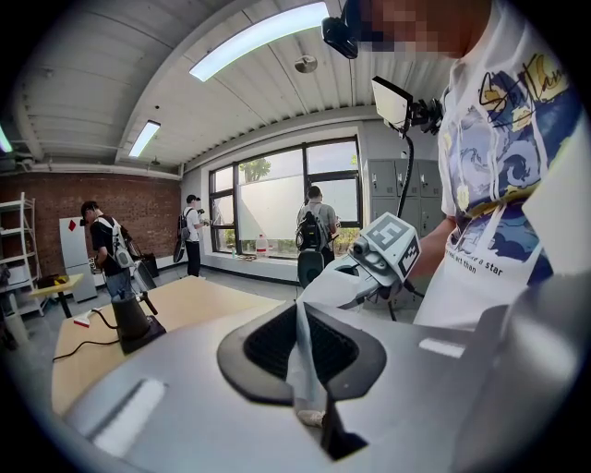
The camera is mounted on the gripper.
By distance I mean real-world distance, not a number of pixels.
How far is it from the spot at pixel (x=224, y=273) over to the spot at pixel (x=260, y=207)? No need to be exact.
about 1.73 metres

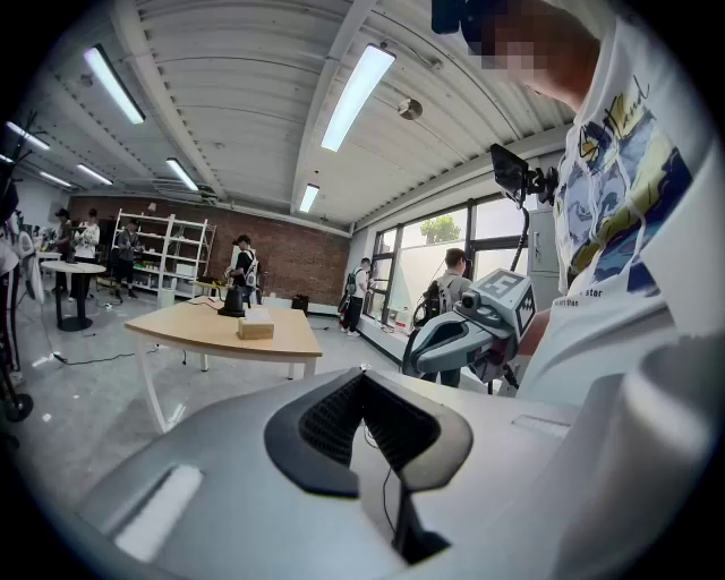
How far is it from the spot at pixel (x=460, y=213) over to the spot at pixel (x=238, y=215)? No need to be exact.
about 5.05 metres

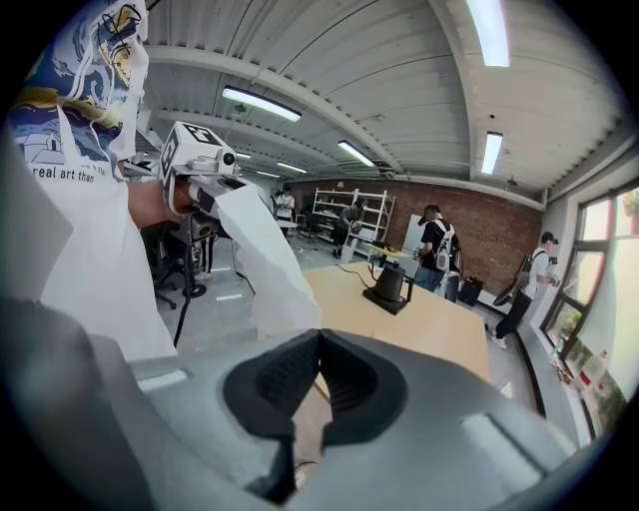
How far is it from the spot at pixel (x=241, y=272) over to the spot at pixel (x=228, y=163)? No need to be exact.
about 2.31 metres

